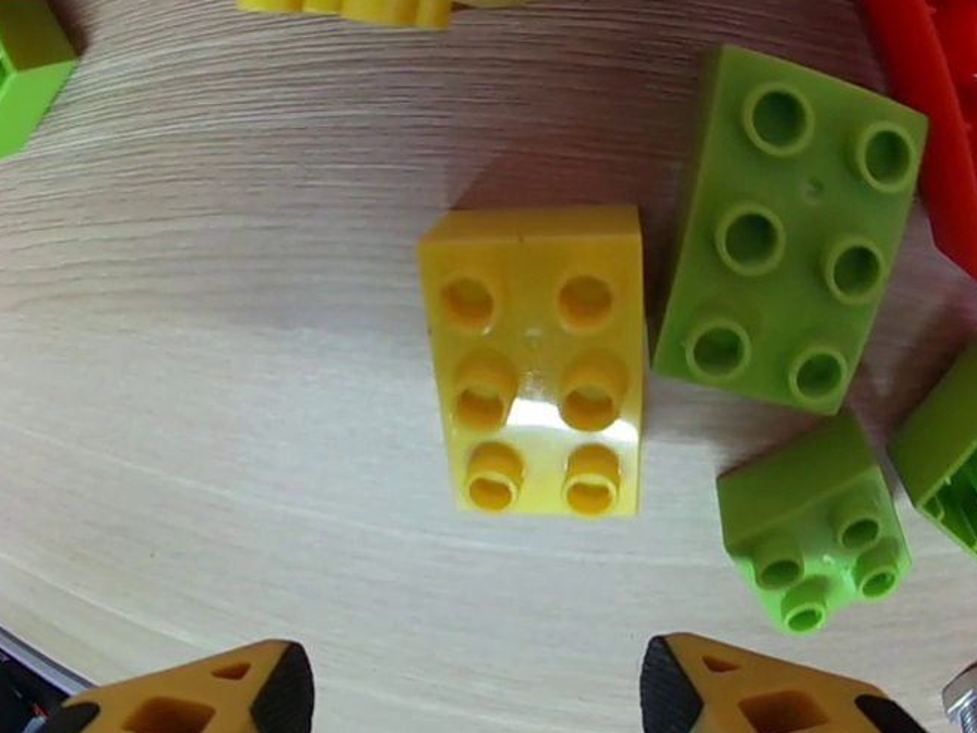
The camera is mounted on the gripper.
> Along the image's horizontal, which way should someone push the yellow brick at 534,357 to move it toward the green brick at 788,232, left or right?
right
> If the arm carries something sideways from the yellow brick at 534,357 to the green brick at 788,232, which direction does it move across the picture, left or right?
right
